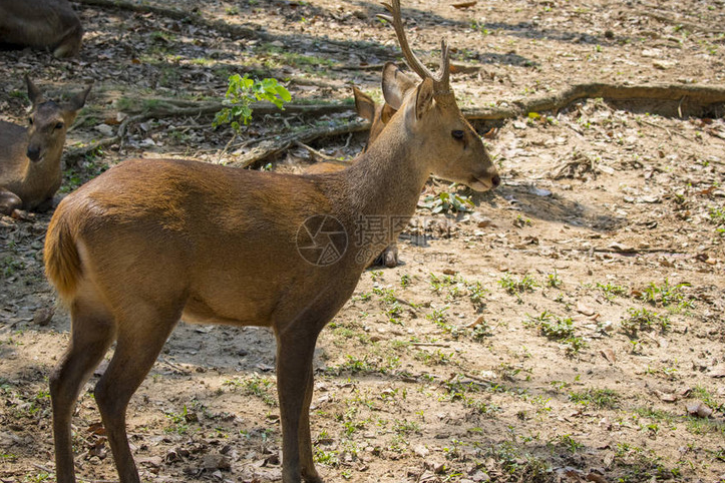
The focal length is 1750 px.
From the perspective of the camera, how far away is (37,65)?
67.4ft

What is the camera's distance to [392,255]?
572 inches

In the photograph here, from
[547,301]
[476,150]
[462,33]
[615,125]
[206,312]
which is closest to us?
[206,312]

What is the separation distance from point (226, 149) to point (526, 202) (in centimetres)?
300

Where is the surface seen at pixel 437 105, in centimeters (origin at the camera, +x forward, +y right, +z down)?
(1001, 43, -78)

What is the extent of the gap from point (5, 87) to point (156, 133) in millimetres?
2504

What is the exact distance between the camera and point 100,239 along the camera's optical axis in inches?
310

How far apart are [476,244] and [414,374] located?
4107 mm

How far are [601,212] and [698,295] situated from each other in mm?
3147

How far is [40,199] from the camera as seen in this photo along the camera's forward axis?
15895 millimetres

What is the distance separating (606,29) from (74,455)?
1833cm

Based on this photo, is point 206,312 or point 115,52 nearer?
point 206,312

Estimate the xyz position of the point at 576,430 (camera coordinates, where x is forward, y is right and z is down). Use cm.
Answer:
(1074, 131, 116)

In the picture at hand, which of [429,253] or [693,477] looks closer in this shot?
[693,477]

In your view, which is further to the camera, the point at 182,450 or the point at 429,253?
the point at 429,253

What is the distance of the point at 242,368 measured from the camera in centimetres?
1162

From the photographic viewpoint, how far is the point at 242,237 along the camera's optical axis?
857cm

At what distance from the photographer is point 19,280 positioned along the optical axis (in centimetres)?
1276

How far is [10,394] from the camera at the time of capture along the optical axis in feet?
32.7

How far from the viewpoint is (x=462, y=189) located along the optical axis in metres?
17.1

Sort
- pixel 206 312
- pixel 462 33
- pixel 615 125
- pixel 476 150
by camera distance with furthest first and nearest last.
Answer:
1. pixel 462 33
2. pixel 615 125
3. pixel 476 150
4. pixel 206 312

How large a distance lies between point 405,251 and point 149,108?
12.7ft

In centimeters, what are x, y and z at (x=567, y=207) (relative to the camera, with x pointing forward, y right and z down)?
(1728, 202, -33)
